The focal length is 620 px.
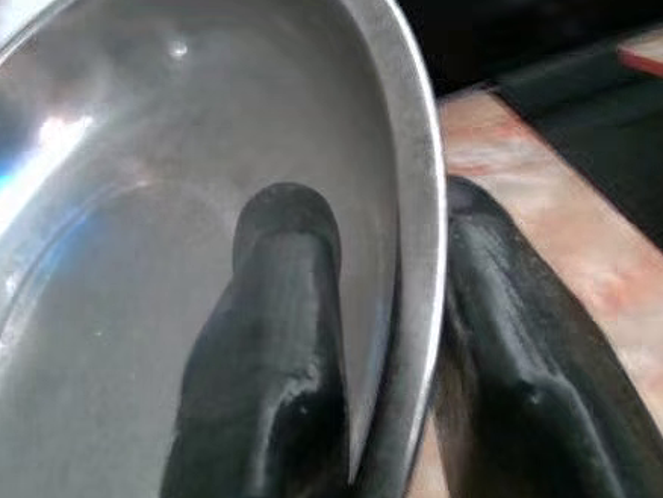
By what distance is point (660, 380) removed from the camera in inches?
10.27

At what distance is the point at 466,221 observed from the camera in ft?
0.25

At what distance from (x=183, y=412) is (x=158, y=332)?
83 mm

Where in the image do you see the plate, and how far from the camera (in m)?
[100, 265], 0.171 m

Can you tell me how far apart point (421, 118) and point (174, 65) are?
11.4cm

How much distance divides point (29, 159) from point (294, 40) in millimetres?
108

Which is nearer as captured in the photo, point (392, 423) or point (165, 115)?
point (392, 423)

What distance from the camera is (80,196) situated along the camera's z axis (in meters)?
0.19

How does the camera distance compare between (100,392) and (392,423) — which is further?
(100,392)

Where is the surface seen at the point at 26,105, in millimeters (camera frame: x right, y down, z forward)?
(-96, -45, 192)

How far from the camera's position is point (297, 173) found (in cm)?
13.3

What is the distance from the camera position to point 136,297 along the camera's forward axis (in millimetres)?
155

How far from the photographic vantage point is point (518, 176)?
1.844 feet

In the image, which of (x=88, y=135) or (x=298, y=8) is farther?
(x=88, y=135)

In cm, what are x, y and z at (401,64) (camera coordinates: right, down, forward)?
(1.0, -2.7, 8.9)

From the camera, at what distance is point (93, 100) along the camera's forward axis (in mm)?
190

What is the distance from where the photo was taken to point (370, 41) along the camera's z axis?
0.315 ft

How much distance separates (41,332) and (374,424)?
0.14 meters
